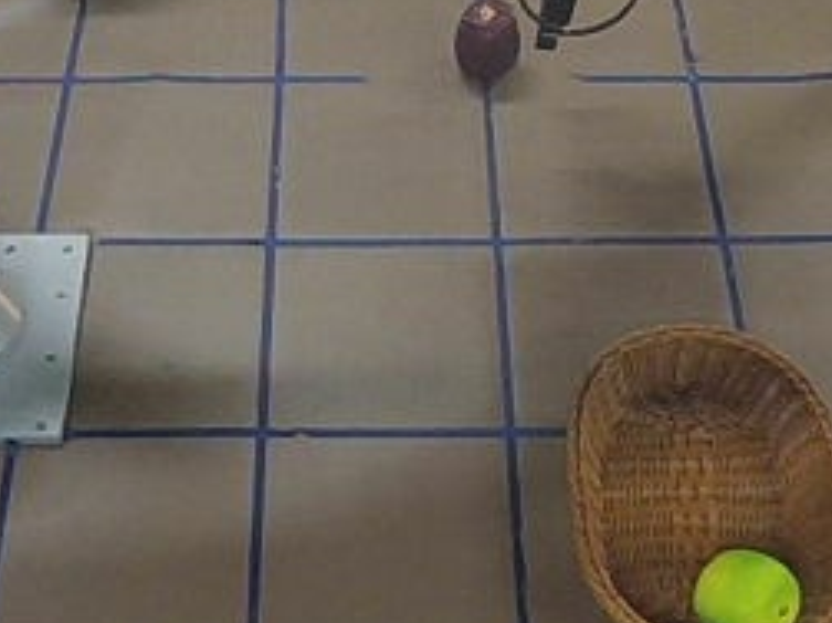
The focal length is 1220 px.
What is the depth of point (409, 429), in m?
1.185
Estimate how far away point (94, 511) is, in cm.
114.5
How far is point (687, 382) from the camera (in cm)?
118.3
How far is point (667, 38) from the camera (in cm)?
145.3
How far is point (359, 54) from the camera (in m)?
1.445
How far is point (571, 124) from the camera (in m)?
1.388
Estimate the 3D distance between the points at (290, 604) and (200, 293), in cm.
36.9
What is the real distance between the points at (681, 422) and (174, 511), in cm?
48.7
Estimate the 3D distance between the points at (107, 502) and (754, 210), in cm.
74.7
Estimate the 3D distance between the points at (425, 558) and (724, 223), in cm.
51.4
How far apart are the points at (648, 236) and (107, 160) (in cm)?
59.7
